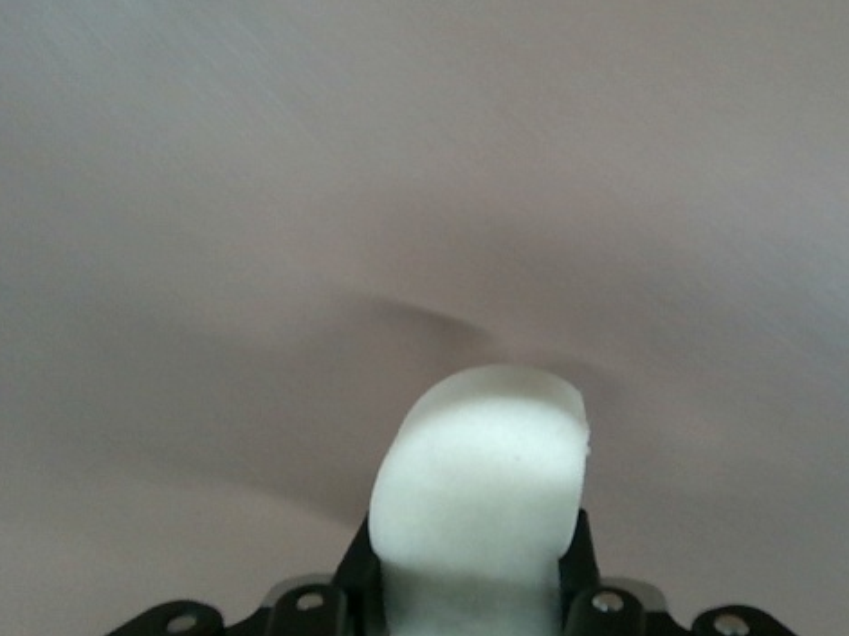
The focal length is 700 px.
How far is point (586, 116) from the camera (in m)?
0.18
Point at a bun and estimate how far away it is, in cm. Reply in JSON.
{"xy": [478, 526], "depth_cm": 12.8}
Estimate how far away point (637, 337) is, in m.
0.19
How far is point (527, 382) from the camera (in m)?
0.14
